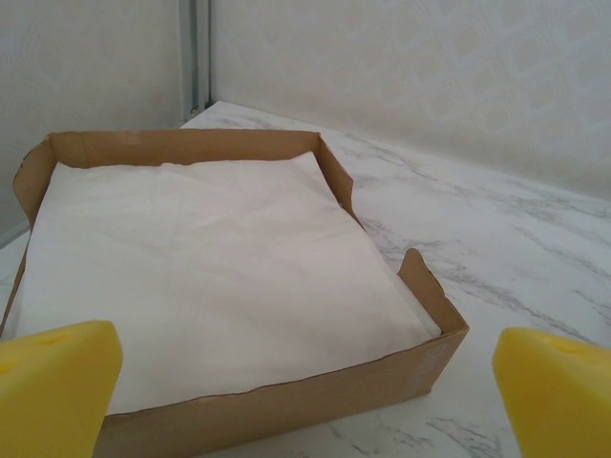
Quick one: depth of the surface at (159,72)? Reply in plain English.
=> Seen from the camera, the surface at (159,72) lies at a depth of 43.5 cm.
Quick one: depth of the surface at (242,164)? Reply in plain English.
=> Seen from the camera, the surface at (242,164) lies at a depth of 30.3 cm.
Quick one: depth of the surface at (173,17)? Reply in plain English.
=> Seen from the camera, the surface at (173,17) lies at a depth of 43.0 cm.
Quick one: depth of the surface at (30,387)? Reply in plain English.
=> Seen from the camera, the surface at (30,387) lies at a depth of 6.6 cm.
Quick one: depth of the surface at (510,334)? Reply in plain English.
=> Seen from the camera, the surface at (510,334) lies at a depth of 8.9 cm.
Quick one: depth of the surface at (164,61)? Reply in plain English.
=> Seen from the camera, the surface at (164,61) lies at a depth of 43.7 cm.
